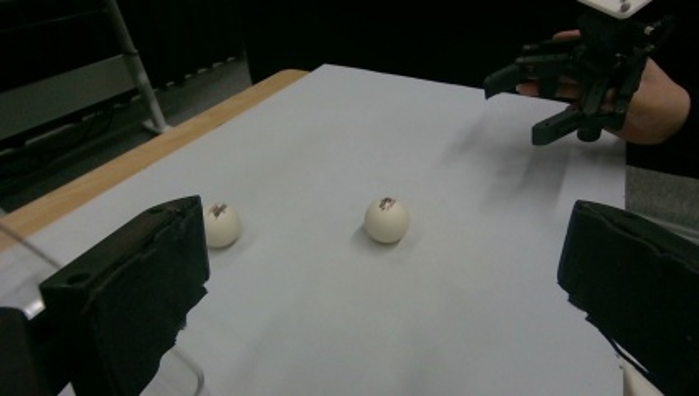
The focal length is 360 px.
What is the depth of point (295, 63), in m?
1.30
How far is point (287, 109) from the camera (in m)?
0.55
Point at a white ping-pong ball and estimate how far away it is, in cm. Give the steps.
Pixel: (386, 218)
Opposite edges: (387, 198), (387, 243)
Apparent size = 243 − 198 = 45 px
True size ≈ 3.9 cm
Distance from the camera = focal length × true size / apparent size = 360 × 3.9 / 45 = 31.2 cm
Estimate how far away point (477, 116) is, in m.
0.51
